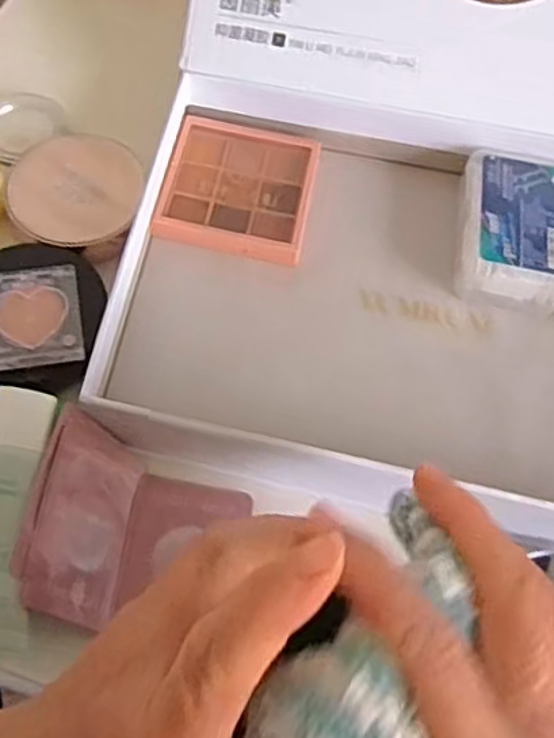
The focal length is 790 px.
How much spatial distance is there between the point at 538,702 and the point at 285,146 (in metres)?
0.292

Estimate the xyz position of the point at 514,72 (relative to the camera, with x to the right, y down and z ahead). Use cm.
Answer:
(11.7, -15.1, 40.1)

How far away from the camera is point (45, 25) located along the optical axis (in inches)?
18.49

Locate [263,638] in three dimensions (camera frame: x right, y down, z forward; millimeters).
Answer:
(-5, 60, 193)

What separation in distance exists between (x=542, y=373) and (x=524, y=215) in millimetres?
76

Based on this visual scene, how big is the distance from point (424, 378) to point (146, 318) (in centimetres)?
13.5

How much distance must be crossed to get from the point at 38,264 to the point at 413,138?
0.206m

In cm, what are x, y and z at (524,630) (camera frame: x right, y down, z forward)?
(6.2, 6.5, 22.8)

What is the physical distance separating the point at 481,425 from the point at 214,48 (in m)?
0.228

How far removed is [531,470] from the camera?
377 mm

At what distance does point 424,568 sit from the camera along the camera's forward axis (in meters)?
0.234

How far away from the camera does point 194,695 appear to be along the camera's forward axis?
0.647 ft

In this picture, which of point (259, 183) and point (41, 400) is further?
point (259, 183)

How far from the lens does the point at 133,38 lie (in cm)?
49.0

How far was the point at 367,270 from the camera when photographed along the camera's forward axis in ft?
1.327

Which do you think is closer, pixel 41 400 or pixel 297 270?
pixel 41 400

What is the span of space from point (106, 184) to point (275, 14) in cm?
12.4

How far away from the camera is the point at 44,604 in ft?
0.996

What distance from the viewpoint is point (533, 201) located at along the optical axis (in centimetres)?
40.6

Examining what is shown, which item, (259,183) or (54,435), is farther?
(259,183)

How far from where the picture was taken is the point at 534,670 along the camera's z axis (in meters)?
0.225
